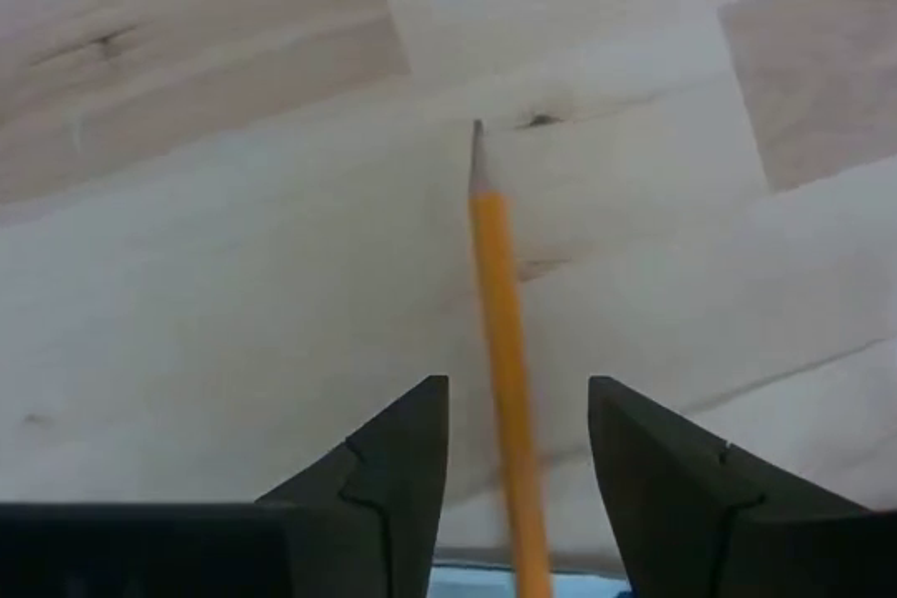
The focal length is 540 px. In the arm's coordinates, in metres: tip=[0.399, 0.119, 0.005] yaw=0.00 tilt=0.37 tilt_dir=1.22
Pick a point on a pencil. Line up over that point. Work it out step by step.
Pencil: at (500, 316)
Going straight down, the gripper lands at: (507, 382)
Gap right in the picture ≈ -0.001 m
Gap up in the picture ≈ 0.015 m
Picture right, in the arm's axes = (cos(yaw), sin(yaw)) = (cos(0.00), sin(0.00)) = (1.000, 0.000)
Picture up, in the arm's axes = (-sin(yaw), cos(yaw)) = (0.000, 1.000)
Move = gap right × picture right + gap up × picture up = -0.001 × (1.000, 0.000) + 0.015 × (0.000, 1.000) = (-0.001, 0.015) m
Target = tip + move = (0.399, 0.119) + (-0.001, 0.015) = (0.398, 0.134) m
Distance to move = √((-0.001)² + 0.015²) = 0.015 m
Lined up before moving (within 0.02 m)? 0.015 < 0.02, so yes
